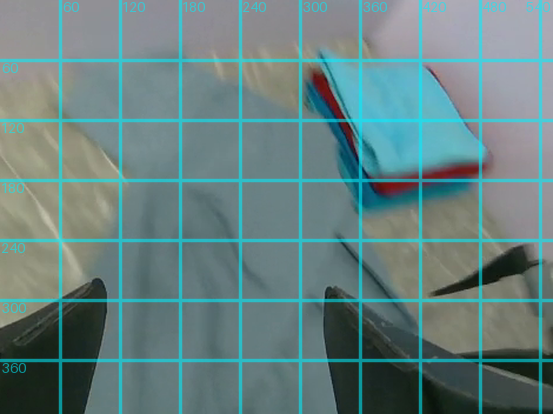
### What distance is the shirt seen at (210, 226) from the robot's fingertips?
0.400 meters.

